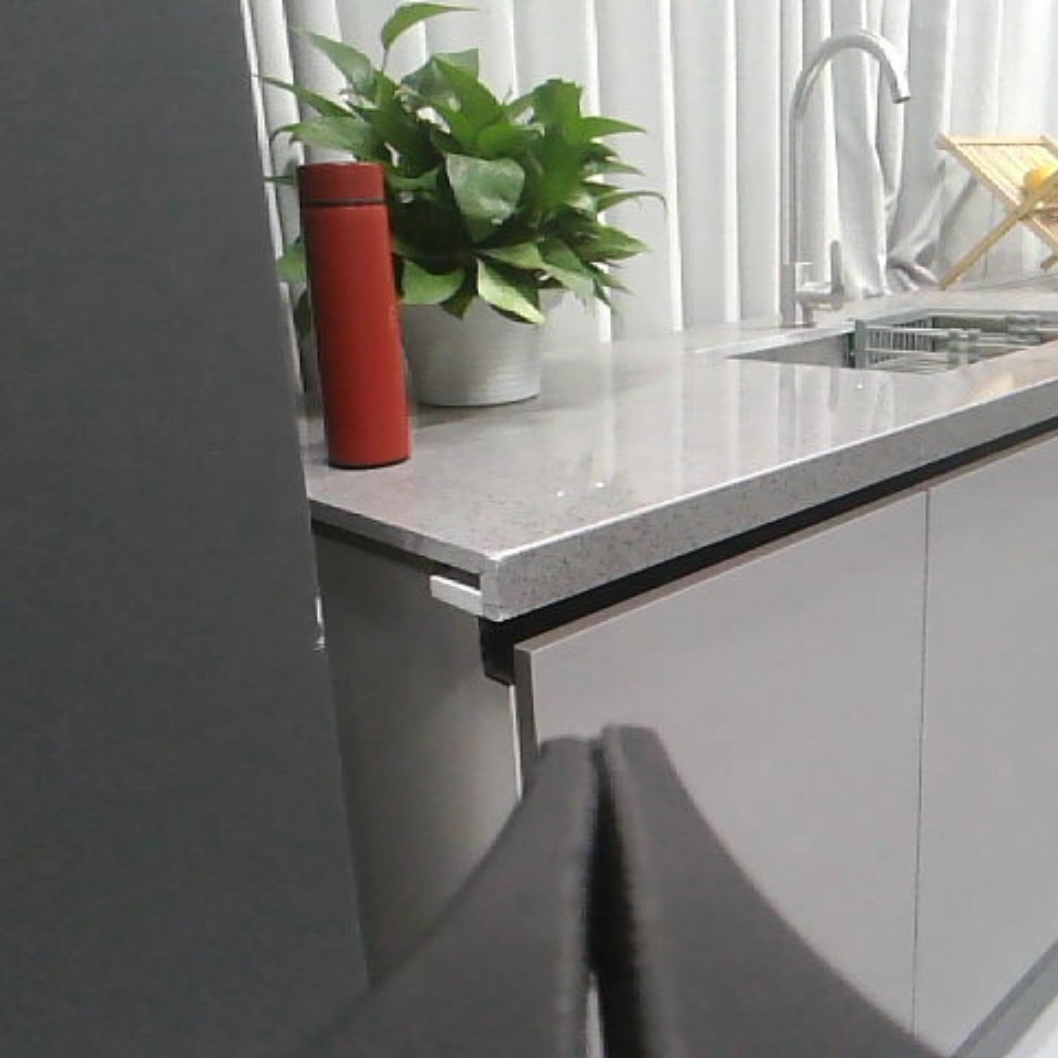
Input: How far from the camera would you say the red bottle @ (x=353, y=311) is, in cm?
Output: I'd estimate 85.6 centimetres.
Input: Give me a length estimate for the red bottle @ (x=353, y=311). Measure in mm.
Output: 241 millimetres, roughly.
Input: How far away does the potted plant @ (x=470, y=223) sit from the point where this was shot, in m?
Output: 1.014 metres from the camera.
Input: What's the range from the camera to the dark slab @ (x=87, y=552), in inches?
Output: 17.5 inches.
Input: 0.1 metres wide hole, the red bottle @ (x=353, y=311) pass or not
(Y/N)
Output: Y
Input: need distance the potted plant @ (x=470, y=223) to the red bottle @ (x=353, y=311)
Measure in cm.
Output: Just about 20.7 centimetres.
